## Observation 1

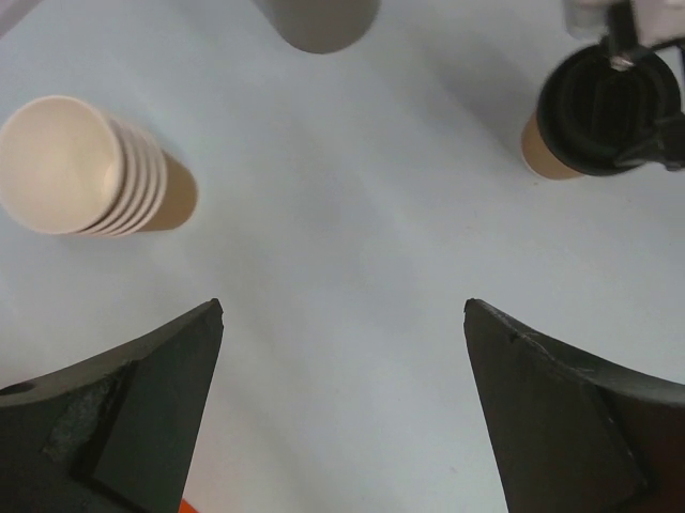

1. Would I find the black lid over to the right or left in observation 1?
Right.
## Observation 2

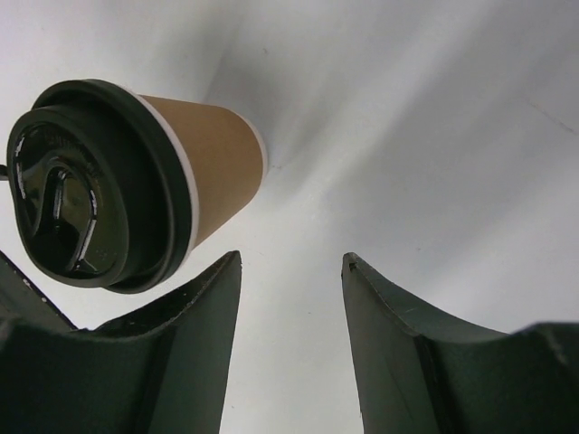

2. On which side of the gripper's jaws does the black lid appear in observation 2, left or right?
Left.
